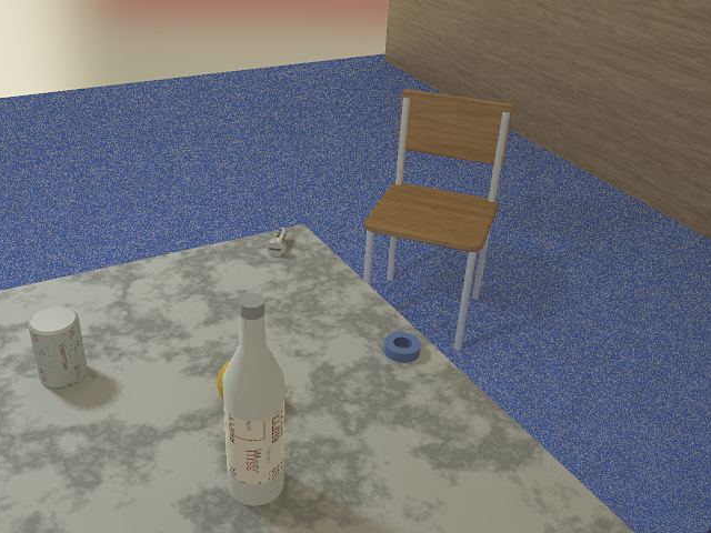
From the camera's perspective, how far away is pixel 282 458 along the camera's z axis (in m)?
0.96

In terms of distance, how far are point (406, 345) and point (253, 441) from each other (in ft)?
1.44

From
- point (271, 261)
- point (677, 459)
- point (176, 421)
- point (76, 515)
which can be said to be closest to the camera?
point (76, 515)

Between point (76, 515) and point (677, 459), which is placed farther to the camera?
point (677, 459)

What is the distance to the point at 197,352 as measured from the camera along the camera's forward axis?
1231 millimetres

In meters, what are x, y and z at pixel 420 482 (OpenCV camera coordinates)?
(0.089, 0.299, 1.014)

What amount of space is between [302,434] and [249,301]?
0.32 metres

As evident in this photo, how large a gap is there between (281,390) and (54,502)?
13.66 inches

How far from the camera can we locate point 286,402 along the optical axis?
113.7 centimetres

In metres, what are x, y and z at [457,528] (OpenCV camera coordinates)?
(0.131, 0.339, 0.952)

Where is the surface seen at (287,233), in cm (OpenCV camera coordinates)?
(-14.8, -7.1, 156.9)

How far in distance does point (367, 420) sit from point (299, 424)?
10.4 cm

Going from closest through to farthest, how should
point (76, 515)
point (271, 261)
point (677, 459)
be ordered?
point (76, 515) → point (271, 261) → point (677, 459)

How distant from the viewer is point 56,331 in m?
1.08

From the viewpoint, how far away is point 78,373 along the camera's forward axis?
1137 millimetres

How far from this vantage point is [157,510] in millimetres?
944

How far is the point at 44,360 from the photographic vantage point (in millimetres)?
1100

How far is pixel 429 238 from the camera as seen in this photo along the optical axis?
262.0 centimetres

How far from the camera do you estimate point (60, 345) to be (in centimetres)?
109.1

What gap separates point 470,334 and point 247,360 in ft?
7.01

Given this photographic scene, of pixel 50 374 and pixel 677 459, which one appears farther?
pixel 677 459

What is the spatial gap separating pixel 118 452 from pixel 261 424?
0.27 meters

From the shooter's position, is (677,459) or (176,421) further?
(677,459)
